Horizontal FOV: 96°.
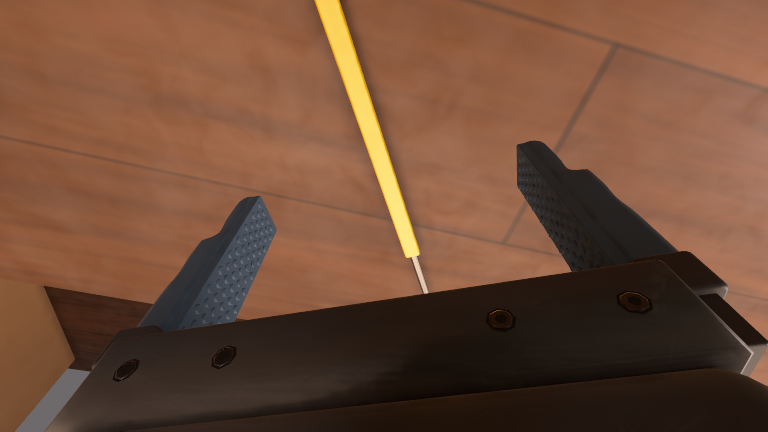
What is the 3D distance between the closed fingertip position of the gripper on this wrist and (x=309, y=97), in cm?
10.0

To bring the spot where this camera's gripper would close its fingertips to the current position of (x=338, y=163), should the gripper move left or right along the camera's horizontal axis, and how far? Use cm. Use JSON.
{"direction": "left", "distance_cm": 3.3}

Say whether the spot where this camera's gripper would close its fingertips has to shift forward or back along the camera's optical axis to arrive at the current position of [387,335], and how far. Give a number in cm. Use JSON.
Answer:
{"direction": "back", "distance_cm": 9.2}

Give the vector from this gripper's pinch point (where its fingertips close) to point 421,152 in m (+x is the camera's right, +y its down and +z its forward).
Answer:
(0.024, -0.032, 0.082)

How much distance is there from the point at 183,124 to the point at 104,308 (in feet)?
5.58

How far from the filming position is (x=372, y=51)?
20.0 centimetres

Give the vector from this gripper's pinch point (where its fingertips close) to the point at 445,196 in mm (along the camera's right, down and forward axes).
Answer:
(44, -3, 101)

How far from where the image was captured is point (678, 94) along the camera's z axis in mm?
210

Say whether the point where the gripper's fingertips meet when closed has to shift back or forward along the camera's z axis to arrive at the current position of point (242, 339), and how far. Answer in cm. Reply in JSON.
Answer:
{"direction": "back", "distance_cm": 8.5}

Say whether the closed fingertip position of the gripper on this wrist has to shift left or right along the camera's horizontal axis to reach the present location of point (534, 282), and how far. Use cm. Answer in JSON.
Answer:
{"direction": "right", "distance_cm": 2.6}

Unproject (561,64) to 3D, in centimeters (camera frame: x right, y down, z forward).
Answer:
(10.3, -8.8, 20.2)

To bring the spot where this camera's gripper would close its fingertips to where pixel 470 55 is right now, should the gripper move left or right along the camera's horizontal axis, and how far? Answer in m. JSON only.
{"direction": "right", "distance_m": 0.049}

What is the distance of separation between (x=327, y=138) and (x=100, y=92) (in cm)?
14.2

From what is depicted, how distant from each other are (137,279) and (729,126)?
461 mm

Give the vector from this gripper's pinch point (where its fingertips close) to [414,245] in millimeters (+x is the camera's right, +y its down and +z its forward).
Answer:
(22, 34, 117)

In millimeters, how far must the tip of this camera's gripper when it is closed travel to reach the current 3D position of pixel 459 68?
101

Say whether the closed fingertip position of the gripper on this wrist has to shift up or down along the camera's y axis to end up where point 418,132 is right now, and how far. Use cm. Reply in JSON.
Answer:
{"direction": "up", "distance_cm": 4.3}

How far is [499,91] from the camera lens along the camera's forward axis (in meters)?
0.21

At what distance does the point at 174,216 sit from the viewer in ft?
0.88

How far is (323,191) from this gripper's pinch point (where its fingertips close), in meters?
0.11
